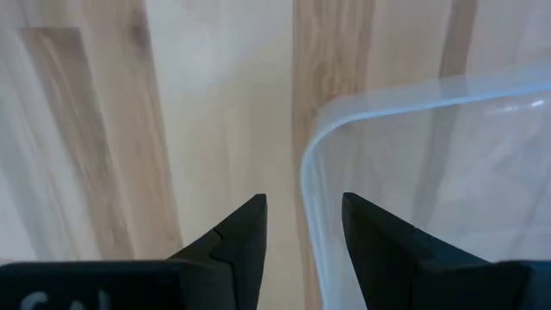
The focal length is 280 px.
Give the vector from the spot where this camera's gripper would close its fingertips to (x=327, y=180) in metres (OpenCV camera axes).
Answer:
(0.025, -0.003, 0.092)

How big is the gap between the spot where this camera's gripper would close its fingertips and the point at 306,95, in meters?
0.093

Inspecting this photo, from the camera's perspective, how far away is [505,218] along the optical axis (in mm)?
208

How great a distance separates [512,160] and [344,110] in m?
0.123

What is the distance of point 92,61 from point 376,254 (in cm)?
20.0

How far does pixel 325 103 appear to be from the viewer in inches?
7.15

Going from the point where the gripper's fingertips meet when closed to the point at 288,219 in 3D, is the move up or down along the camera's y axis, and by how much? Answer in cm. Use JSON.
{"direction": "down", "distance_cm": 2.8}

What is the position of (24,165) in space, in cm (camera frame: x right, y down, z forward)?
(-19.2, 0.6, 20.8)

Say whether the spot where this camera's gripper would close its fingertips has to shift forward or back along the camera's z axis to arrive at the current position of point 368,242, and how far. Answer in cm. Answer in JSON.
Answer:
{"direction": "back", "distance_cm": 2.9}

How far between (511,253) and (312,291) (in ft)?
0.534

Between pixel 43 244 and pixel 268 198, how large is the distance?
19.9cm

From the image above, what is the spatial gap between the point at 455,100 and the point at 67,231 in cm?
30.8

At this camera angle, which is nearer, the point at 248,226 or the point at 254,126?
the point at 248,226

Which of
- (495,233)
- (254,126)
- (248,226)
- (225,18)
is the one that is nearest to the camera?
(248,226)

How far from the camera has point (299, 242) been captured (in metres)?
0.222

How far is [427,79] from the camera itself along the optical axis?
17.4 centimetres

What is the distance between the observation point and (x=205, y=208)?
0.702 ft

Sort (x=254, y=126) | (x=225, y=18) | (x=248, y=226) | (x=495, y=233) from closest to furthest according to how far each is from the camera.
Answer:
(x=248, y=226) < (x=225, y=18) < (x=254, y=126) < (x=495, y=233)

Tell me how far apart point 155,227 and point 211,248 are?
0.599 feet

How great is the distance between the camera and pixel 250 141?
0.193m

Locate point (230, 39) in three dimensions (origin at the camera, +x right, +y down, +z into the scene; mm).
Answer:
(-29, -73, 170)

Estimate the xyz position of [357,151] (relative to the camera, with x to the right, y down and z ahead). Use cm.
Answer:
(5.5, -0.4, 19.3)

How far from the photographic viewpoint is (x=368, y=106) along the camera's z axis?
7.13 inches

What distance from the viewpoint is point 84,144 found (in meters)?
0.200

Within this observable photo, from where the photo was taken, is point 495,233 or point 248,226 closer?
point 248,226

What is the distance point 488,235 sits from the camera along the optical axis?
0.214m
